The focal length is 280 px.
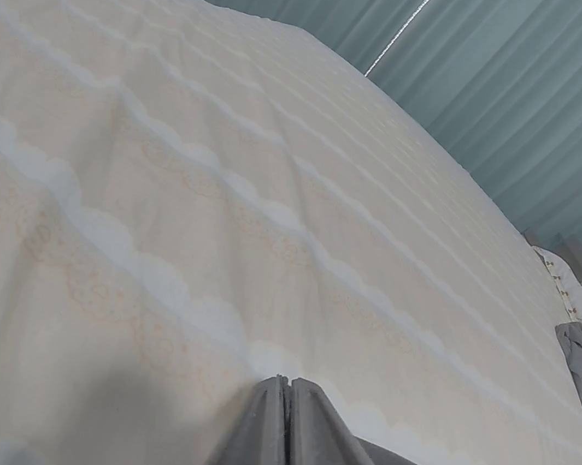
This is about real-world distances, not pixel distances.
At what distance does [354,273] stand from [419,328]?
6.4cm

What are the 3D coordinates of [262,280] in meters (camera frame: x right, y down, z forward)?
(-0.013, 0.022, 0.130)

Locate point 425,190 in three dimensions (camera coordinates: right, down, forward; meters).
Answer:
(0.204, -0.064, 0.407)

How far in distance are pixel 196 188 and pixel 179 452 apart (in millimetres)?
117

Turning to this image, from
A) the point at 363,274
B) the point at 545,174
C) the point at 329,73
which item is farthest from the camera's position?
the point at 545,174

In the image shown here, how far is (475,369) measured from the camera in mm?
193

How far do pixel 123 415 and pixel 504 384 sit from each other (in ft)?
0.997

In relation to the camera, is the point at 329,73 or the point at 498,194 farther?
the point at 498,194

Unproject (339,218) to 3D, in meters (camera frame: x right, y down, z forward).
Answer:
(0.035, -0.011, 0.204)

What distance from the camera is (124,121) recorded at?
0.140 m

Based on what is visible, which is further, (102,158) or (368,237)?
(368,237)

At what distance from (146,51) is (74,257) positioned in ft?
0.699

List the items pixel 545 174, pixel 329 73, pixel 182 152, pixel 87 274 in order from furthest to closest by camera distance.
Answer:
pixel 545 174, pixel 329 73, pixel 182 152, pixel 87 274

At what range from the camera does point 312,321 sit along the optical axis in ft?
0.431

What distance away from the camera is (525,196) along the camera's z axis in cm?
134.7

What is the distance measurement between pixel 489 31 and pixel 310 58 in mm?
1105

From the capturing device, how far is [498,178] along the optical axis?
53.00 inches

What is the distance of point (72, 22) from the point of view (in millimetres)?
177

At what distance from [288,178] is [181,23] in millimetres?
291

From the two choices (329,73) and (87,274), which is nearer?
(87,274)

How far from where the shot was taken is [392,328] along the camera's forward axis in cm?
16.4

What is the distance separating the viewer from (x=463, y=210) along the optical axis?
0.503 meters

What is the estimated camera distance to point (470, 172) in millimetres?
1380
